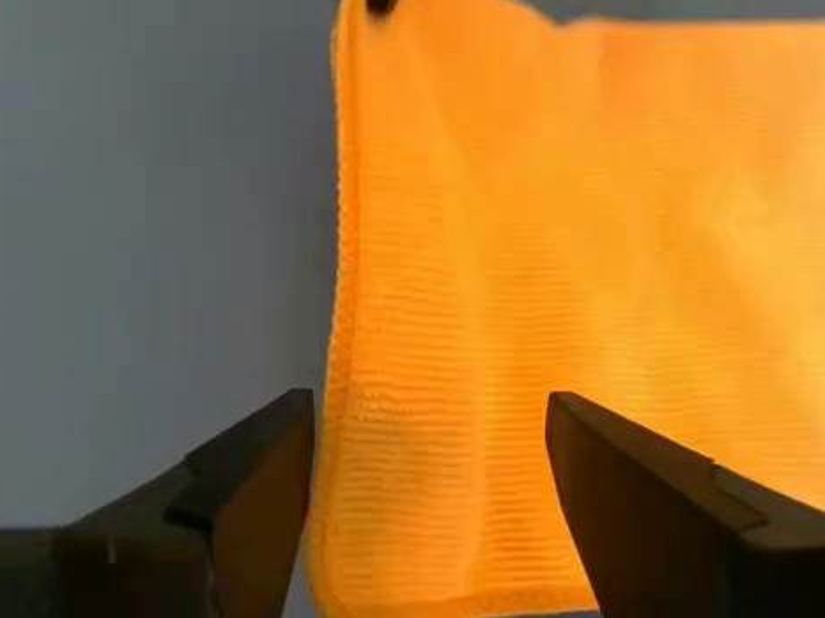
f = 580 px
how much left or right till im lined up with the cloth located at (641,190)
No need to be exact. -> 70 millimetres right.
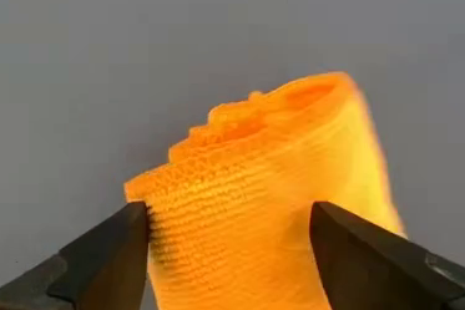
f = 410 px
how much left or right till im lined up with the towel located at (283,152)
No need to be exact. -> 12 millimetres right.
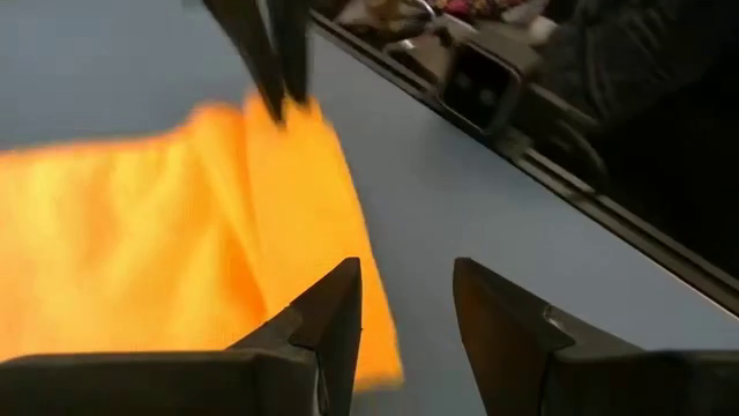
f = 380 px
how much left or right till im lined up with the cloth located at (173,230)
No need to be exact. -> 104 millimetres left.
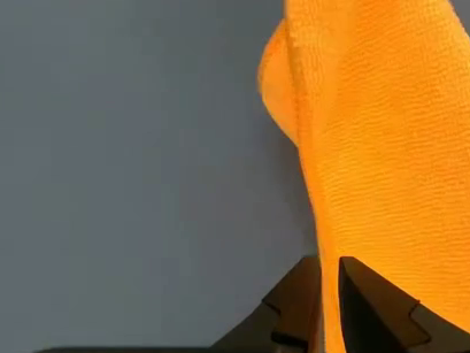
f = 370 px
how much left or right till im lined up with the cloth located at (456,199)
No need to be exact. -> 52 millimetres right.
